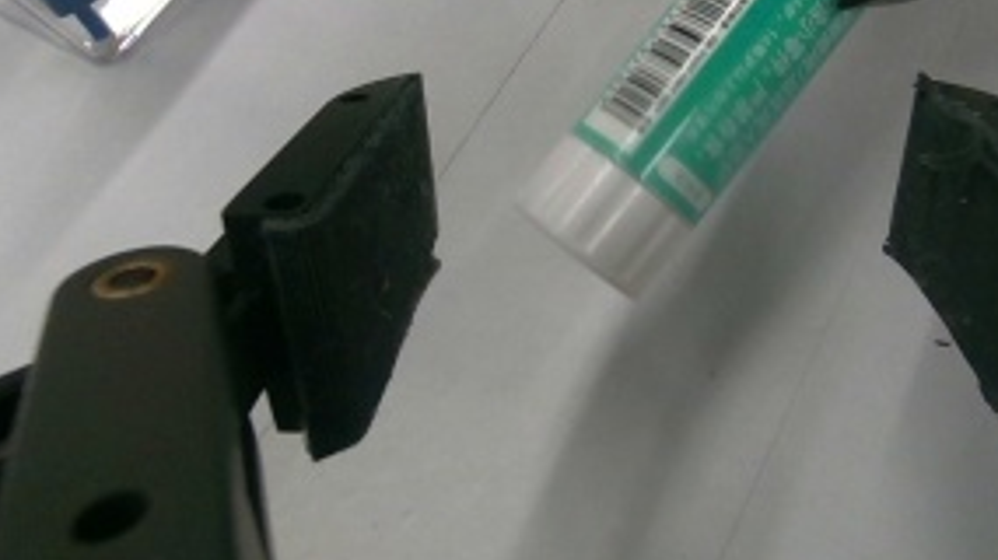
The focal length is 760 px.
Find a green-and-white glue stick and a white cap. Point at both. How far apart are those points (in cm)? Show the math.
Green-and-white glue stick: at (639, 169), depth ≈ 11.0 cm
White cap: at (586, 204), depth ≈ 11.0 cm
Gap across the image ≈ 0.9 cm
Depth gap = 11.0 − 11.0 = 0.0 cm
Distance = √(gap across the image² + depth gap²) = √(0.9² + 0.0²) = 0.9 cm
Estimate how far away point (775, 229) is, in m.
0.161
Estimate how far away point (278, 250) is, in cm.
7.6
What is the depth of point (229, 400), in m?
0.062
